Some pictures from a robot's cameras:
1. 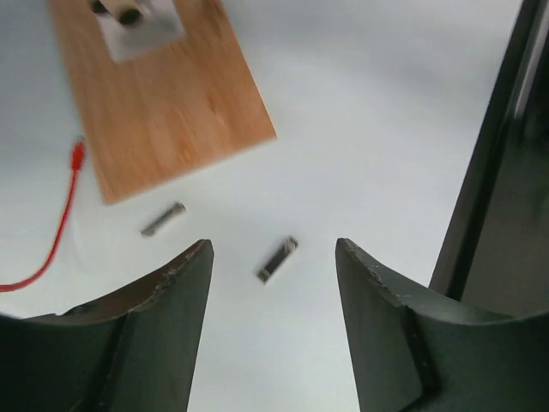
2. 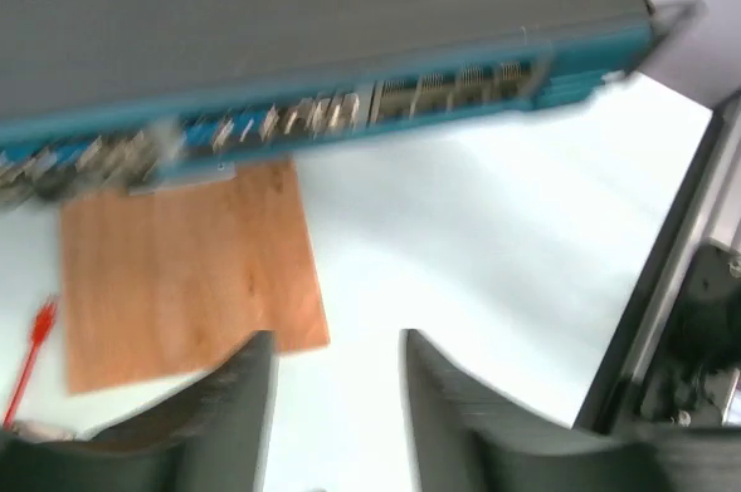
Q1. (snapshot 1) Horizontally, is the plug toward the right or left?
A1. left

